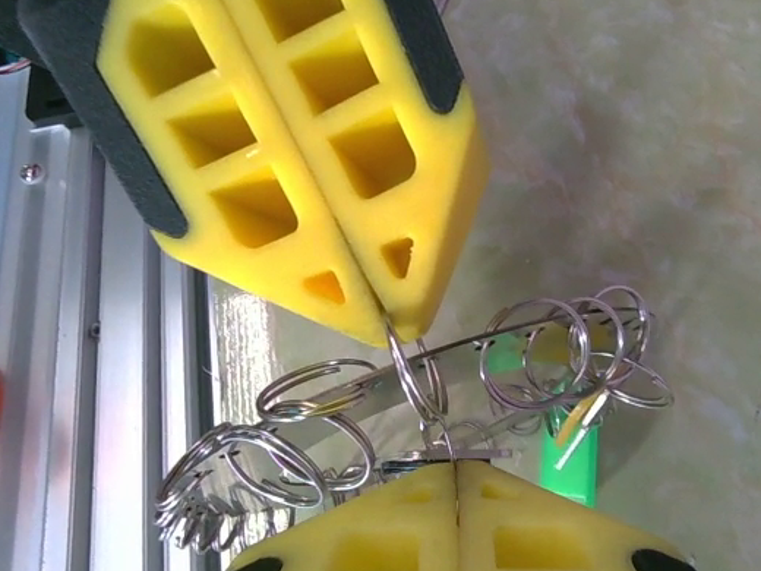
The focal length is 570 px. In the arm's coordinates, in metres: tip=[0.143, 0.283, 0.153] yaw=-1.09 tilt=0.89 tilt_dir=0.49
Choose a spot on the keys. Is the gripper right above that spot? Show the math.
Keys: at (567, 457)
Going straight down, the gripper lands at: (466, 526)
Gap right in the picture ≈ 0.039 m
Gap up in the picture ≈ 0.023 m
Picture right, in the arm's axes = (cos(yaw), sin(yaw)) = (cos(-1.09), sin(-1.09)) = (0.462, -0.887)
Picture up, in the arm's axes = (-sin(yaw), cos(yaw)) = (0.887, 0.462)
Move = gap right × picture right + gap up × picture up = 0.039 × (0.462, -0.887) + 0.023 × (0.887, 0.462) = (0.038, -0.024) m
Goal = tip + move = (0.143, 0.283) + (0.038, -0.024) = (0.181, 0.259) m
Distance to move = √(0.038² + (-0.024)²) = 0.045 m
Lined up (within 0.02 m)? 0.045 ≥ 0.02, so no
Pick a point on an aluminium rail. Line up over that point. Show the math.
Aluminium rail: at (113, 357)
Going straight down, the gripper lands at: (466, 526)
Gap right in the picture ≈ -0.158 m
Gap up in the picture ≈ 0.072 m
Picture right, in the arm's axes = (cos(yaw), sin(yaw)) = (cos(-1.09), sin(-1.09)) = (0.462, -0.887)
Picture up, in the arm's axes = (-sin(yaw), cos(yaw)) = (0.887, 0.462)
Move = gap right × picture right + gap up × picture up = -0.158 × (0.462, -0.887) + 0.072 × (0.887, 0.462) = (-0.009, 0.173) m
Goal = tip + move = (0.143, 0.283) + (-0.009, 0.173) = (0.134, 0.456) m
Distance to move = √((-0.009)² + 0.173²) = 0.173 m
Already lined up (within 0.02 m)? 0.173 ≥ 0.02, so no
